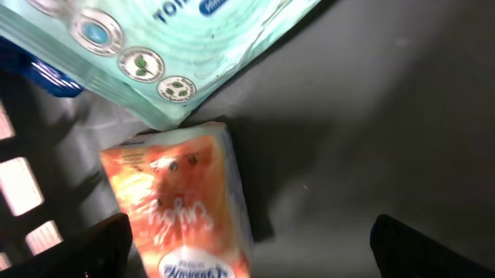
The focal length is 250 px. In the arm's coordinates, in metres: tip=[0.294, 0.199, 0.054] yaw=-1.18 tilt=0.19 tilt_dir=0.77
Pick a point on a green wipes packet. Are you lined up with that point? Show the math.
Green wipes packet: at (151, 52)
Spot straight below the gripper: (252, 185)
Offset right in the picture ≈ -0.031 m
Offset up in the picture ≈ 0.064 m
Picture right, in the arm's axes = (cos(yaw), sin(yaw)) = (cos(-1.18), sin(-1.18)) = (0.381, -0.925)
Picture up, in the arm's axes = (-sin(yaw), cos(yaw)) = (0.925, 0.381)
Move = offset right × picture right + offset up × picture up = -0.031 × (0.381, -0.925) + 0.064 × (0.925, 0.381) = (0.047, 0.053) m
Goal = tip + move = (0.294, 0.199) + (0.047, 0.053) = (0.341, 0.252) m
Distance to move = √(0.047² + 0.053²) = 0.071 m
Lined up (within 0.02 m)? 0.071 ≥ 0.02, so no
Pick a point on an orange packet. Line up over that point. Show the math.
Orange packet: at (171, 169)
Spot straight below the gripper: (252, 185)
Offset right in the picture ≈ -0.030 m
Offset up in the picture ≈ 0.021 m
Picture right, in the arm's axes = (cos(yaw), sin(yaw)) = (cos(-1.18), sin(-1.18)) = (0.381, -0.925)
Picture up, in the arm's axes = (-sin(yaw), cos(yaw)) = (0.925, 0.381)
Move = offset right × picture right + offset up × picture up = -0.030 × (0.381, -0.925) + 0.021 × (0.925, 0.381) = (0.008, 0.036) m
Goal = tip + move = (0.294, 0.199) + (0.008, 0.036) = (0.302, 0.235) m
Distance to move = √(0.008² + 0.036²) = 0.037 m
Already lined up (within 0.02 m)? 0.037 ≥ 0.02, so no
